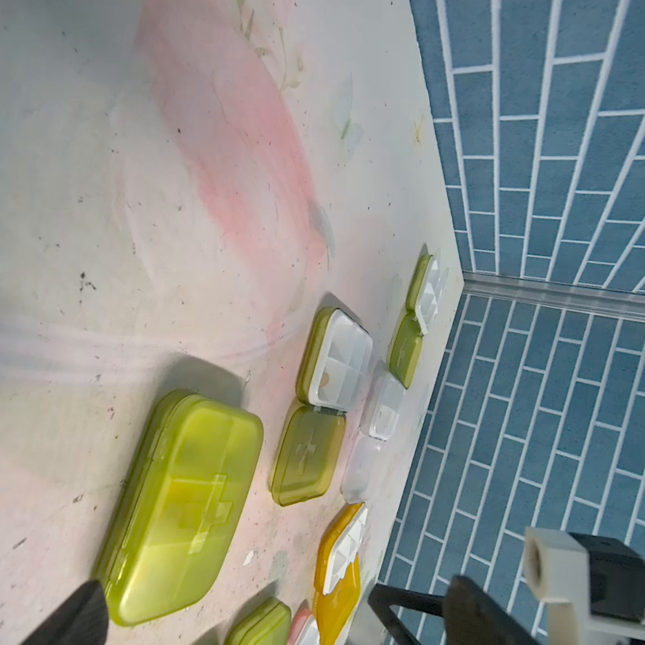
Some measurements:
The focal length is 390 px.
Is the gap between the fingertips and the green lid @ (181, 502) smaller than 200 mm? Answer in JSON.
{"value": true}
The white compartmented tray @ (336, 378) is to the right of the end effector, true? Answer in JSON.
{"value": true}
How far ahead along the tool axis is the white compartmented tray @ (336, 378) from the TCP? Answer in mm. Roughly is fine. Answer in JSON.
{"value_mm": 195}
